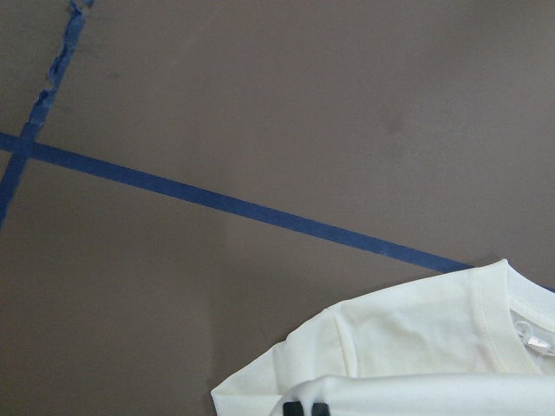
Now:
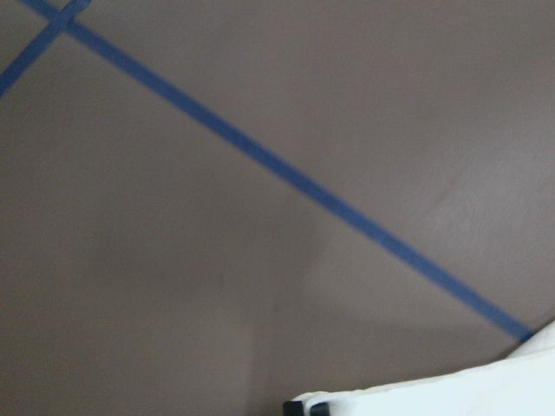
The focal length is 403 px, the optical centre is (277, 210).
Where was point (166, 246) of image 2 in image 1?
[235, 182]
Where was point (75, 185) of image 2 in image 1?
[135, 148]
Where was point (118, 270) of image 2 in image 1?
[201, 213]
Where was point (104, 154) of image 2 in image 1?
[151, 113]
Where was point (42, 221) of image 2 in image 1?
[119, 187]
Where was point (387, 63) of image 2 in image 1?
out of view
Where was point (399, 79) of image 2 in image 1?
out of view
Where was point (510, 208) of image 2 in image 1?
[507, 79]
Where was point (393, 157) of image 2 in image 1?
[402, 56]
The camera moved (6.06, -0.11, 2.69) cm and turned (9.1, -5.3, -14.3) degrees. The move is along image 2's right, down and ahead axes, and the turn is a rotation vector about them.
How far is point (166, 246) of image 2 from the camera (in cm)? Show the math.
In image 1: (235, 182)
Lens distortion: small
Corrected for the turn = (235, 182) rotated by (-9.1, 5.3, 14.3) degrees = (272, 241)
Shift in x = 272 - 166 = 106 px
Pixels from centre = 272 - 277 = -5 px
Depth = (focal length * move right - pixels from centre * move ahead) / shift = (403 * 6.06 - (-5) * 2.69) / 106 = (2442.18 - (-13.45)) / 106 = 2455.63 / 106 = 23.2 cm
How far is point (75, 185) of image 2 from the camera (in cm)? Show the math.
In image 1: (135, 148)
Lens distortion: small
Corrected for the turn = (135, 148) rotated by (-9.1, 5.3, 14.3) degrees = (188, 186)
Shift in x = 188 - 75 = 113 px
Pixels from centre = 188 - 277 = -89 px
Depth = (focal length * move right - pixels from centre * move ahead) / shift = (403 * 6.06 - (-89) * 2.69) / 113 = (2442.18 - (-239.41)) / 113 = 2681.59 / 113 = 23.7 cm
